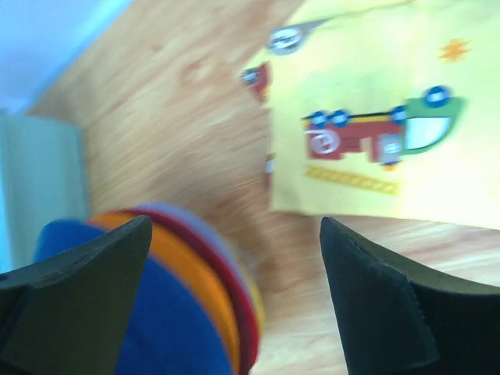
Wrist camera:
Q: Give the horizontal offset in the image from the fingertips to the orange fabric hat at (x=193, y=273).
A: 38 mm left or so.
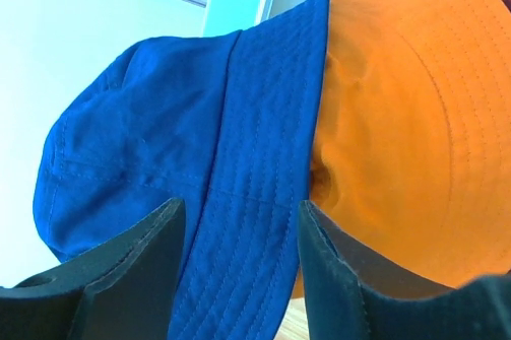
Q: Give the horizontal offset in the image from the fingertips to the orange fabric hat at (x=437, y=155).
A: 90 mm right or so.
